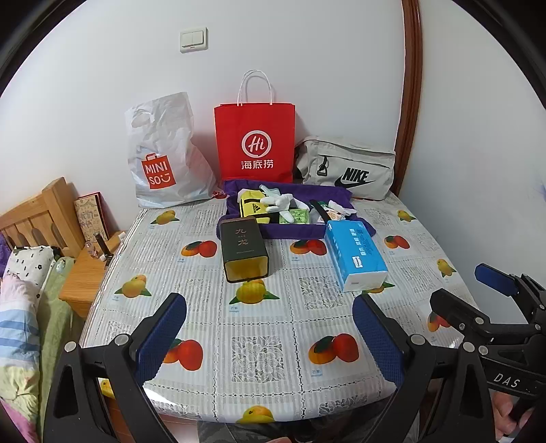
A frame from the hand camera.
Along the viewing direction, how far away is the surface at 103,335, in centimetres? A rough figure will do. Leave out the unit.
27
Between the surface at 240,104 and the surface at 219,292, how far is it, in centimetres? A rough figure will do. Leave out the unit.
50
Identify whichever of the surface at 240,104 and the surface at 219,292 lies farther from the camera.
surface at 240,104
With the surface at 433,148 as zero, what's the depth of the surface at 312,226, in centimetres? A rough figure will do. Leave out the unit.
-9
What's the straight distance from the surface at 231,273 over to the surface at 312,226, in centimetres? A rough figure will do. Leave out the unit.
21
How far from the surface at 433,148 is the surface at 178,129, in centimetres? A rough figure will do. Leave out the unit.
86
